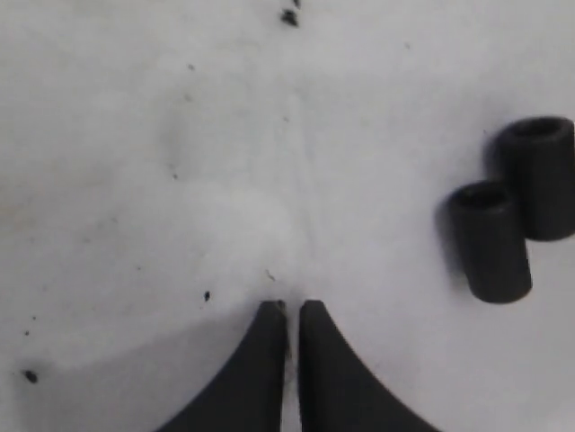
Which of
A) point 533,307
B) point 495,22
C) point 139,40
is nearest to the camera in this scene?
point 139,40

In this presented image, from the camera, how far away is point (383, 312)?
0.507 feet

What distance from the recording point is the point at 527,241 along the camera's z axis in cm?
15.5

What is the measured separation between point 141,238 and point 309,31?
7.4 cm

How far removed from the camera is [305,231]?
13.2 centimetres

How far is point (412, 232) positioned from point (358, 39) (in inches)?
2.44

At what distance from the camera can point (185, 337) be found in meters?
0.143

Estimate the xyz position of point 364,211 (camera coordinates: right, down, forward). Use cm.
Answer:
(2.2, 0.5, 13.4)

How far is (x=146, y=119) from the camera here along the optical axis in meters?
0.111

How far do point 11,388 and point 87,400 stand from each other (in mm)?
22

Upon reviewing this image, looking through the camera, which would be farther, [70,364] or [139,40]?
[70,364]

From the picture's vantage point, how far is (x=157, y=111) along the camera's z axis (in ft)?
0.363

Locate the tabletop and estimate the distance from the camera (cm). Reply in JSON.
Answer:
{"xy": [136, 180], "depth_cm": 11.8}

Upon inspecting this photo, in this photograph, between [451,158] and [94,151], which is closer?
[94,151]

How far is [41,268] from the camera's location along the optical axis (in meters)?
0.124

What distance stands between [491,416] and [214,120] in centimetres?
16.4

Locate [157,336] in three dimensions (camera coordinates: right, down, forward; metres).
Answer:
(-0.043, 0.044, 0.140)

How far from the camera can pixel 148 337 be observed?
0.140m
